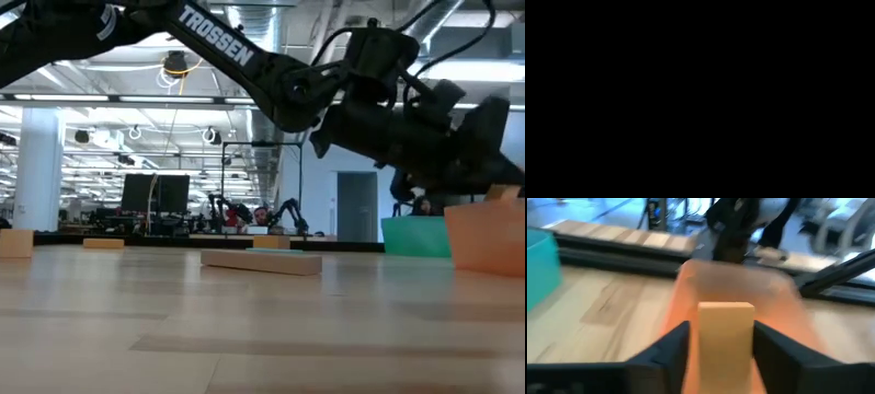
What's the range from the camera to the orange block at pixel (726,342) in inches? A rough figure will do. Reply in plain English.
Close to 4 inches.
